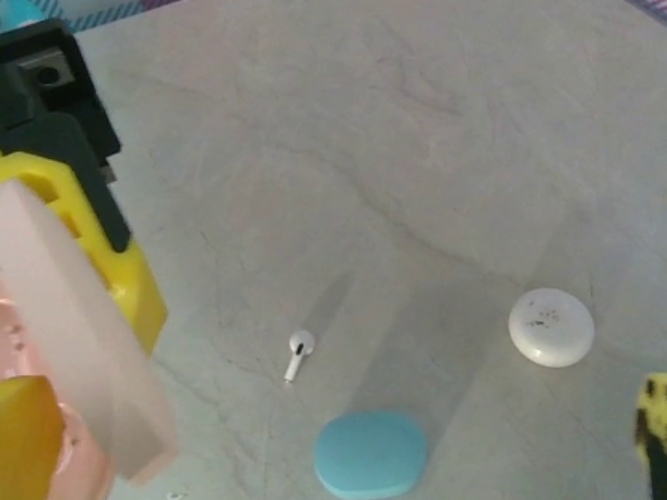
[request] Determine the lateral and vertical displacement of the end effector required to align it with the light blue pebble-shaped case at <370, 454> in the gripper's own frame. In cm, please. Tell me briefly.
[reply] Shift 1.4cm to the right and 18.8cm down.
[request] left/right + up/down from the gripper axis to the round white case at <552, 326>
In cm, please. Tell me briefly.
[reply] The gripper should go 12.4cm to the right and 15.7cm down.
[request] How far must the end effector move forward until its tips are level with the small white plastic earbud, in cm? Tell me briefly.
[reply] 21.3cm ahead.
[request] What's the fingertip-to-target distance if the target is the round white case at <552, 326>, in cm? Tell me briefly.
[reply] The round white case at <552, 326> is 29.0cm away.
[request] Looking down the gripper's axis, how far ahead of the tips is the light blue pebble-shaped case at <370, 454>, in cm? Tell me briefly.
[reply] 14.5cm more.
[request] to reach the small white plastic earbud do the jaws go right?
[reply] nope
